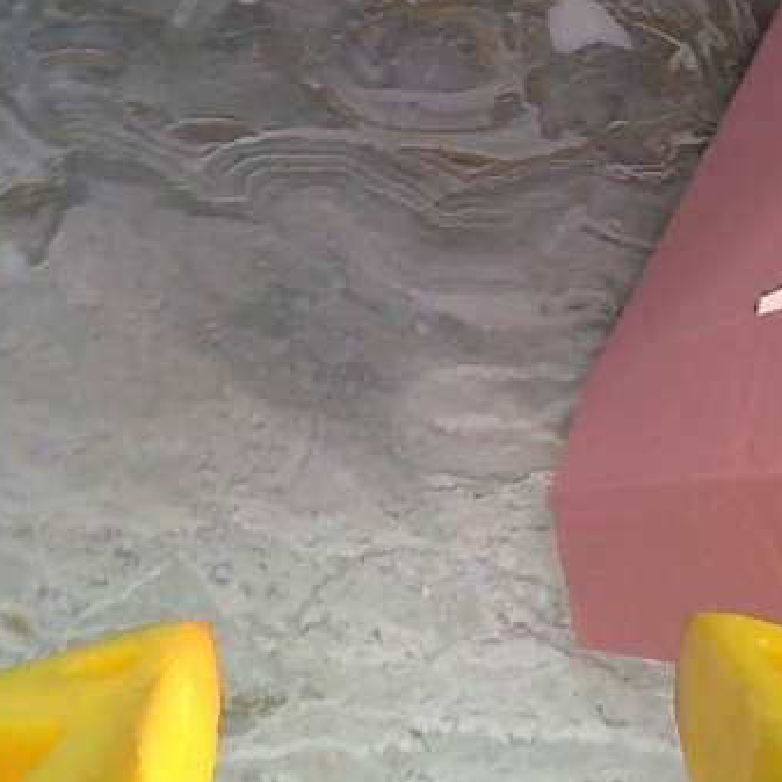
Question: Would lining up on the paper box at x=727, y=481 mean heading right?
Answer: yes

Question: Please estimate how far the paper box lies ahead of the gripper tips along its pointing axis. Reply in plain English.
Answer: 1.7 inches or so.

